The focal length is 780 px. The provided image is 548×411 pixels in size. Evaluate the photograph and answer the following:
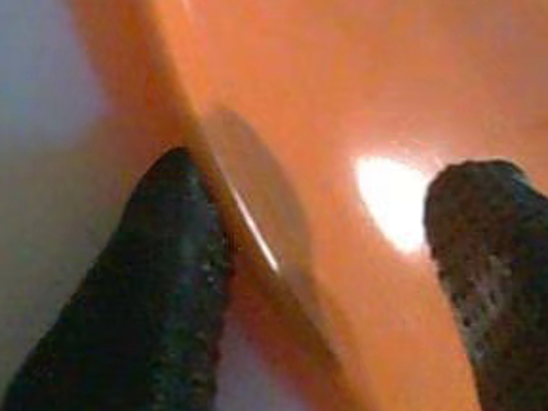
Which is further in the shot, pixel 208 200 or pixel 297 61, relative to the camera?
pixel 297 61

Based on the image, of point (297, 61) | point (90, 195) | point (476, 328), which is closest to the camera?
point (476, 328)

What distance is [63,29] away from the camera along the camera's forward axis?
0.121m

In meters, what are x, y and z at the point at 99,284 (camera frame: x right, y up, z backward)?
(-0.017, -0.008, -0.077)

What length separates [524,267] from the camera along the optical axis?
0.077 m

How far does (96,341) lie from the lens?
2.72 inches

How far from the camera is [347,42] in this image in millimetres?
171

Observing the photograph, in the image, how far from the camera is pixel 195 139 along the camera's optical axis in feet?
0.356

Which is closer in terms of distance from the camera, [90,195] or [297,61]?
[90,195]

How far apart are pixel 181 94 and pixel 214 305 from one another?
42mm

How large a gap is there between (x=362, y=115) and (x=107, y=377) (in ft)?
0.347

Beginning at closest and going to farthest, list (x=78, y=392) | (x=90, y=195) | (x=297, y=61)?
(x=78, y=392) → (x=90, y=195) → (x=297, y=61)

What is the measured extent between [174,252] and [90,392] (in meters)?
0.020

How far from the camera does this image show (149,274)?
0.077 m

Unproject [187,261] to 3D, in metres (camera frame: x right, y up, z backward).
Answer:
(-0.009, -0.006, -0.080)

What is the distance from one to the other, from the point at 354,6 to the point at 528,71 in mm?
70

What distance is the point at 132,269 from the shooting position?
78 millimetres

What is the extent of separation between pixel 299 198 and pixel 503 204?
48 mm

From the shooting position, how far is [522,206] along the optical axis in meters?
0.084

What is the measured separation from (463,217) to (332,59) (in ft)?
0.257

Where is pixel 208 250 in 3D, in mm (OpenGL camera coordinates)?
(-7, -5, -87)

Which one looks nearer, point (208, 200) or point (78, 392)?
point (78, 392)

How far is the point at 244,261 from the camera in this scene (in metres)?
0.108
